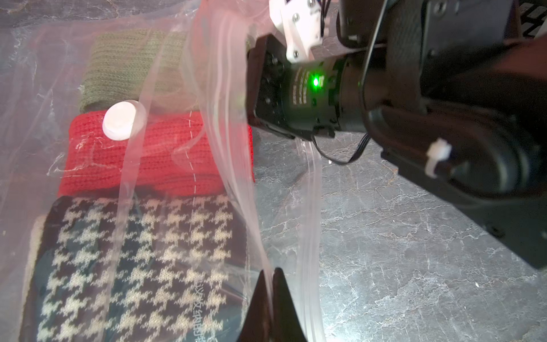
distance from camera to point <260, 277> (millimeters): 87
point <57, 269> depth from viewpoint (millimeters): 177
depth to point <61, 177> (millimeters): 251
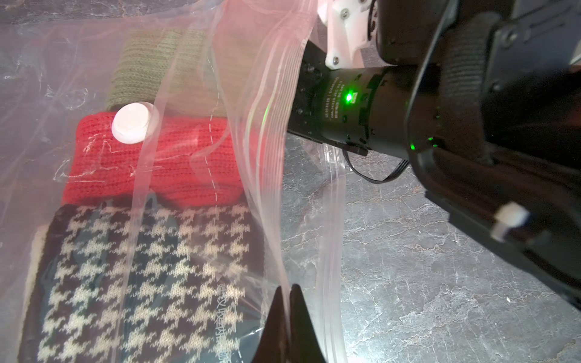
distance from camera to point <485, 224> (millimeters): 71
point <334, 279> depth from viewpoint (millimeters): 242
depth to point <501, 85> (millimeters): 77
